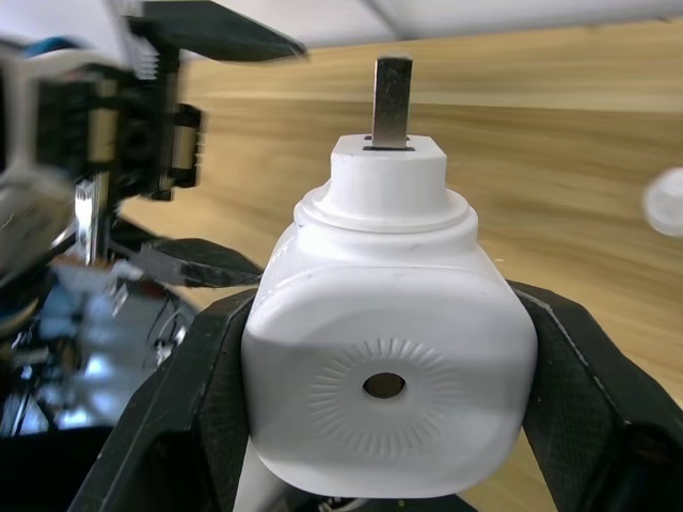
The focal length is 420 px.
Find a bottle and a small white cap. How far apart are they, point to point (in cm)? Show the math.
Bottle: pixel (390, 340), depth ≈ 7.2 cm
Small white cap: pixel (663, 200), depth ≈ 20.2 cm
Offset in the image plane ≈ 15.5 cm
Depth offset = 20.2 - 7.2 = 13.0 cm
Total distance = √(offset in the image plane² + depth offset²) = √(15.5² + 13.0²) = 20.2 cm
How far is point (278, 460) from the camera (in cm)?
8.3
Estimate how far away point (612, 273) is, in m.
0.21
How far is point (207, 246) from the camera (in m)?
0.17
